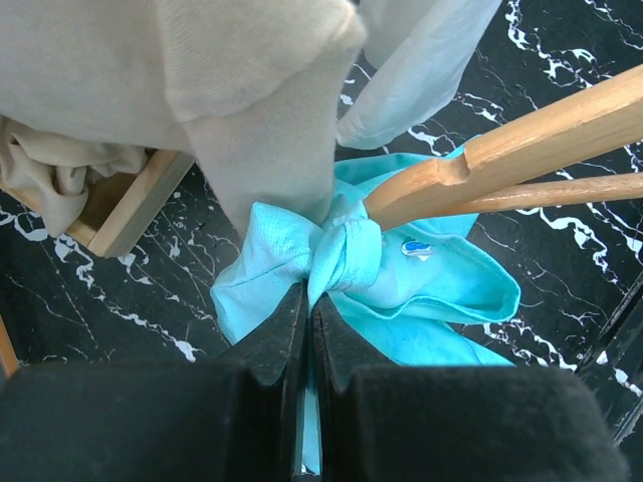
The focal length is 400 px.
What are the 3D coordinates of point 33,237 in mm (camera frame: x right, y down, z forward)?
(-276, -6, 383)

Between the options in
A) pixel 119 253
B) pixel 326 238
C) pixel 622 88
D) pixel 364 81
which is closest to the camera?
pixel 622 88

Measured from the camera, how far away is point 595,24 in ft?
1.39

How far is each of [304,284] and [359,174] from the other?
266 millimetres

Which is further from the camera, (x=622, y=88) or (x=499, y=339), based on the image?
(x=499, y=339)

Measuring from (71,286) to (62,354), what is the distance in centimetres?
6.8

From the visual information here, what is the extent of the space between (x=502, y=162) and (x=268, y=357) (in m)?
0.10

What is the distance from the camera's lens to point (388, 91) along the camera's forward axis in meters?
0.19

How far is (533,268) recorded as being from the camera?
415mm

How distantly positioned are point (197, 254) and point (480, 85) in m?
0.34

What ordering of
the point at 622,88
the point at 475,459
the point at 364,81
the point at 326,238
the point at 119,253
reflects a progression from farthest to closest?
the point at 364,81 → the point at 119,253 → the point at 326,238 → the point at 622,88 → the point at 475,459

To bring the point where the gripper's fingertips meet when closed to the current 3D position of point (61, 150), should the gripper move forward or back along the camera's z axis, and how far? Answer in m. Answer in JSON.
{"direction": "forward", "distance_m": 0.124}

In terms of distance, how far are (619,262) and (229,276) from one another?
17.67 inches

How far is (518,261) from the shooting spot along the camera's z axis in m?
0.41

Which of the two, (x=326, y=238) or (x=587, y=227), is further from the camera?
(x=587, y=227)

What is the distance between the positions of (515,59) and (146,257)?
0.44 meters

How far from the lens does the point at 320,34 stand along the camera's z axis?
72 mm

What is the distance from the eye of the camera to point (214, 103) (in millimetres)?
91

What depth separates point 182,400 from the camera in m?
0.03

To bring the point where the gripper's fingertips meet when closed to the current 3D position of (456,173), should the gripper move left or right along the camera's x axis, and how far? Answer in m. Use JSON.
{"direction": "right", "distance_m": 0.050}

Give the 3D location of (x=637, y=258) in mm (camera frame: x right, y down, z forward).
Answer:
(352, 16, 424)

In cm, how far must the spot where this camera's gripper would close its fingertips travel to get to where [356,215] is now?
3.5

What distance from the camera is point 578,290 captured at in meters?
0.42

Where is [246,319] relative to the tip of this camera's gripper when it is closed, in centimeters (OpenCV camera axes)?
(-2.6, 1.2, 1.2)

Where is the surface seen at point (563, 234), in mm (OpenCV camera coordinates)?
(267, -10, 418)

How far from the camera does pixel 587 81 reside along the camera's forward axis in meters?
0.42
